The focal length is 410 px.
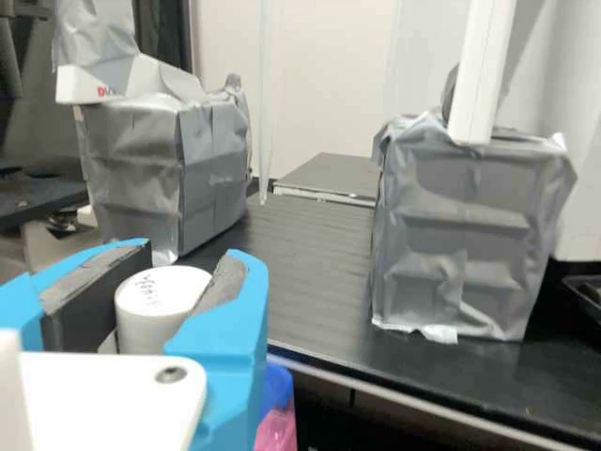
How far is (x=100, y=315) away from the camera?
0.109m

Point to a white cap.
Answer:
(161, 291)

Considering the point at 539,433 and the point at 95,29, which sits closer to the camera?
the point at 539,433

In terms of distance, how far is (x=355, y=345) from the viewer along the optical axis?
0.753 feet

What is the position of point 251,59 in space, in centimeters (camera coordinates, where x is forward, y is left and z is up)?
(111.2, 14.3, 44.8)

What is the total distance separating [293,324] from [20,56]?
108.8cm

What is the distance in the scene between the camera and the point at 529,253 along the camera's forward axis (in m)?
0.220

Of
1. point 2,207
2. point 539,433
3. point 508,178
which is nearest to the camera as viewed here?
point 539,433

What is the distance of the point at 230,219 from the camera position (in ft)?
1.223

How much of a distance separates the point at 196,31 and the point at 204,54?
63 mm

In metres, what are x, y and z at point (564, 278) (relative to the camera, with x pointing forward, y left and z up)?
(0.248, -0.156, -0.032)

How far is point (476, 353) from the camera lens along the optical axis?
0.745 feet

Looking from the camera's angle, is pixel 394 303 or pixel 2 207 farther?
pixel 2 207

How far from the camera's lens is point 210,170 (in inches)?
12.85

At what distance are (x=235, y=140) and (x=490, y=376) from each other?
0.850ft

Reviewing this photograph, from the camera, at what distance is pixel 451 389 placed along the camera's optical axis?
20.1 cm

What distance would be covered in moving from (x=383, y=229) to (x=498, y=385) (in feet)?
0.315

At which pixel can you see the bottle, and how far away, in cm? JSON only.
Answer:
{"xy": [276, 427], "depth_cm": 20.3}

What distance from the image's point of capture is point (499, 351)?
0.752 feet
